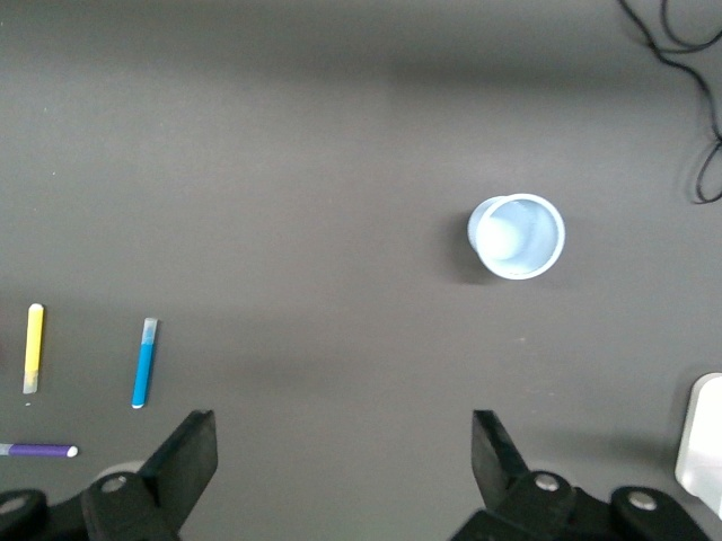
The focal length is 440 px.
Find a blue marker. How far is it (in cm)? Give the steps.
Location: (149, 327)
Opposite edges: (137, 409), (151, 318)
Apparent span = sqrt((151 - 137)^2 + (409 - 318)^2) = 92 px
True span: about 13.3 cm
Depth = focal length * true span / apparent span = 440 * 13.3 / 92 = 63.6 cm
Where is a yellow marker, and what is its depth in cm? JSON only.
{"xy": [36, 310], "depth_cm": 60.2}
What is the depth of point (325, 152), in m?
0.553
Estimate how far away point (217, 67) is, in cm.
54.7
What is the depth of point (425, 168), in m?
0.548
